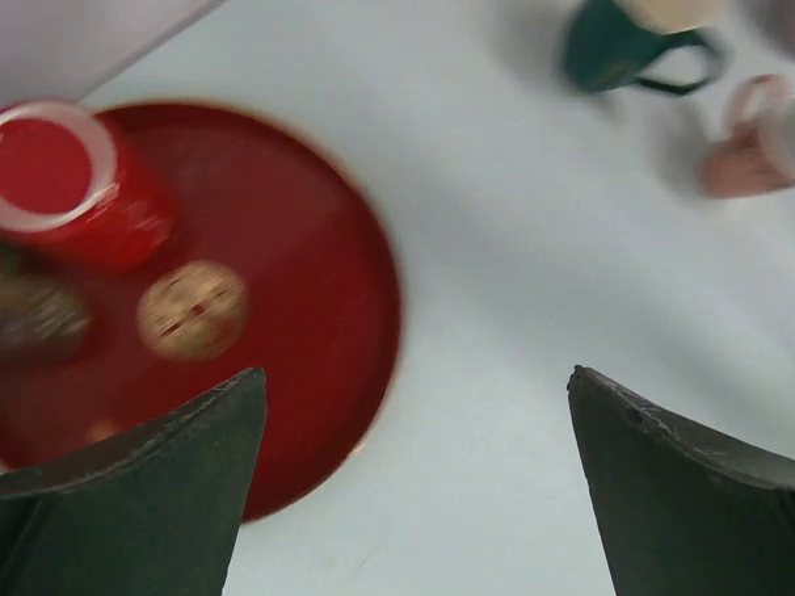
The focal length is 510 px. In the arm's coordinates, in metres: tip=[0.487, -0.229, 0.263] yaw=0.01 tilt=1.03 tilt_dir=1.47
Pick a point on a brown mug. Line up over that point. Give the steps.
Brown mug: pixel (779, 147)
Going straight down, the gripper lands at: (367, 386)
Error right in the picture ≈ 0.337 m
Error up in the picture ≈ 0.193 m
Picture right, in the arm's axes = (cos(yaw), sin(yaw)) = (cos(0.01), sin(0.01)) = (1.000, 0.010)
Picture up, in the arm's axes = (-sin(yaw), cos(yaw)) = (-0.010, 1.000)
Move = error right · picture right + error up · picture up = 0.337 · (1.000, 0.010) + 0.193 · (-0.010, 1.000) = (0.335, 0.196) m
Target = tip + move = (0.487, -0.229) + (0.335, 0.196) = (0.822, -0.033) m
Distance to move = √(0.335² + 0.196²) = 0.388 m
Lined up before the move (within 0.02 m)? 0.388 ≥ 0.02, so no
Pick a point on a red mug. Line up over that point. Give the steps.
Red mug: pixel (83, 200)
Going straight down, the gripper lands at: (367, 386)
Error right in the picture ≈ -0.164 m
Error up in the picture ≈ 0.103 m
Picture right, in the arm's axes = (cos(yaw), sin(yaw)) = (cos(0.01), sin(0.01)) = (1.000, 0.010)
Picture up, in the arm's axes = (-sin(yaw), cos(yaw)) = (-0.010, 1.000)
Move = error right · picture right + error up · picture up = -0.164 · (1.000, 0.010) + 0.103 · (-0.010, 1.000) = (-0.165, 0.101) m
Target = tip + move = (0.487, -0.229) + (-0.165, 0.101) = (0.322, -0.128) m
Distance to move = √((-0.165)² + 0.101²) = 0.193 m
Lined up before the move (within 0.02 m)? 0.193 ≥ 0.02, so no
